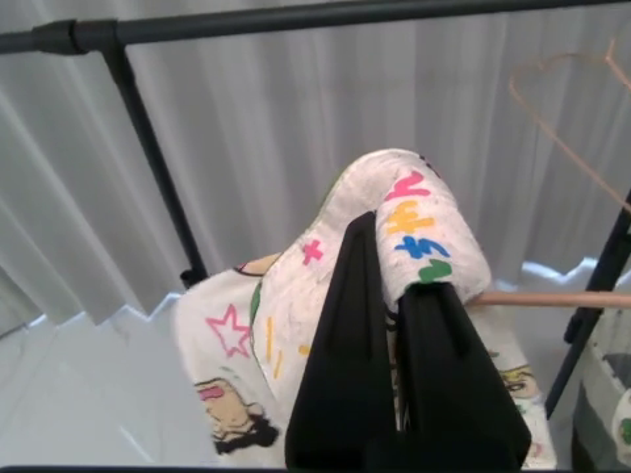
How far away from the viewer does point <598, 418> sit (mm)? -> approximately 850 millimetres
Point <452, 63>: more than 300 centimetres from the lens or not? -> no
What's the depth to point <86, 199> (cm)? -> approximately 135.8 centimetres
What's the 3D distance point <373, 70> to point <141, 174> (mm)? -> approximately 746 millimetres
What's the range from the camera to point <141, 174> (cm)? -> approximately 131.8 centimetres
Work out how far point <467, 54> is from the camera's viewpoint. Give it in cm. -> approximately 106.3 centimetres
